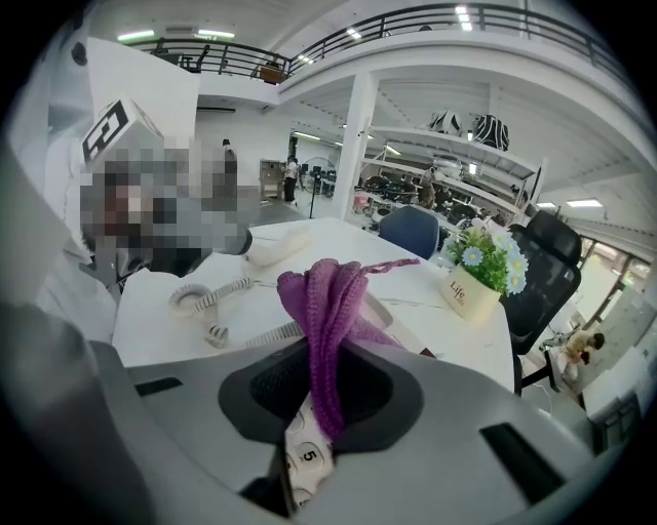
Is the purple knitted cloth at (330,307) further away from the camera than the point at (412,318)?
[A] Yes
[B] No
B
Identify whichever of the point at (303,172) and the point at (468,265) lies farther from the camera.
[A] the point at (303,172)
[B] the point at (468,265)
A
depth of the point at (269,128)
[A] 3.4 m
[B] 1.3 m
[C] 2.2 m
A
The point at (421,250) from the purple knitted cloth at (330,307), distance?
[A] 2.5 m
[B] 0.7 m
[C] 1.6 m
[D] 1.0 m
D
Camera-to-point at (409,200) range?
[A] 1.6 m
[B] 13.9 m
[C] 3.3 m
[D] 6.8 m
A
